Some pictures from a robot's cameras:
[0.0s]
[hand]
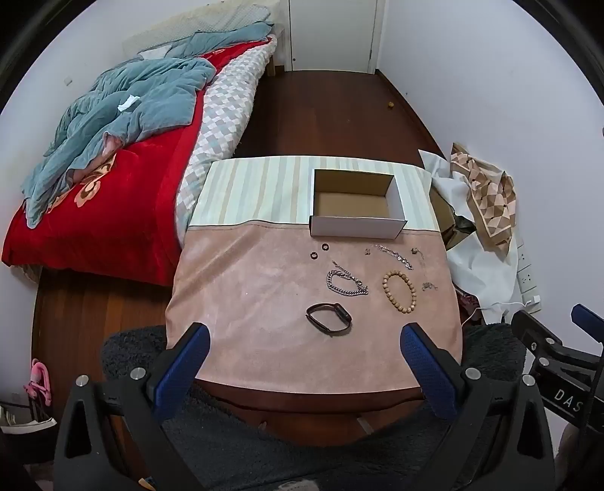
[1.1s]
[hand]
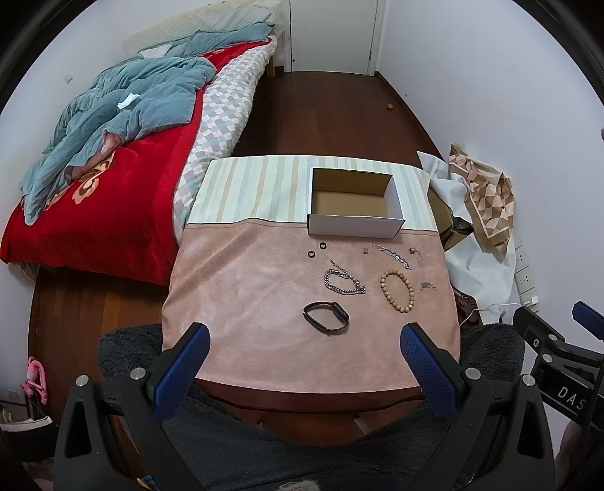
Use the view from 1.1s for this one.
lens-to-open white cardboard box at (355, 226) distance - 428mm
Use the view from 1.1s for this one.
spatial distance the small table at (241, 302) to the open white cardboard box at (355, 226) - 255mm
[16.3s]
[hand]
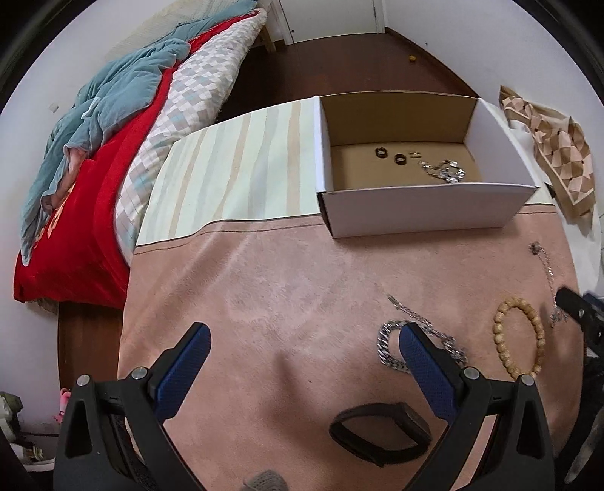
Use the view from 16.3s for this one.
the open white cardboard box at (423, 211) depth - 156mm
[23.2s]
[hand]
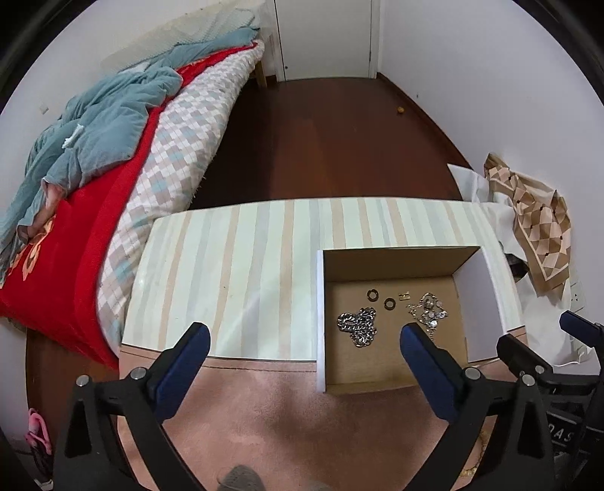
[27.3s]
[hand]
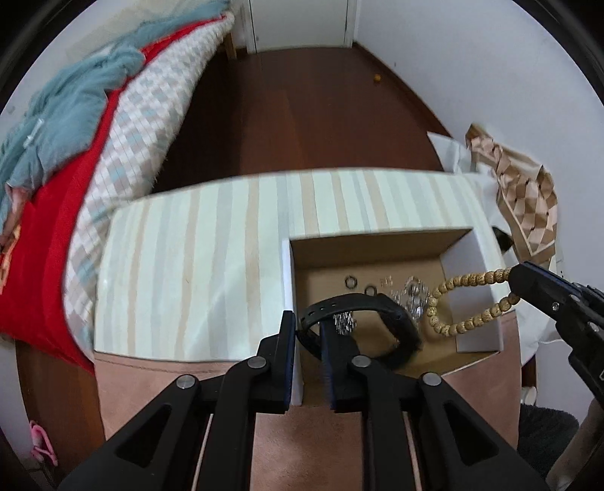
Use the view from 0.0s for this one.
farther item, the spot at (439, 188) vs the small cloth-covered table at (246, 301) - The spot at (439, 188)
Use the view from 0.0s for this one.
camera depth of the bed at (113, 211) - 447mm
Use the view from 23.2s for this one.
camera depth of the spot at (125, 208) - 311mm
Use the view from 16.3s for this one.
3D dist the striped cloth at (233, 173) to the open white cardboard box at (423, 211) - 218mm
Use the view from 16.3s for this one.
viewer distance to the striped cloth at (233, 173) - 264mm
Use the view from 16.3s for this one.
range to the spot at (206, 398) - 178mm
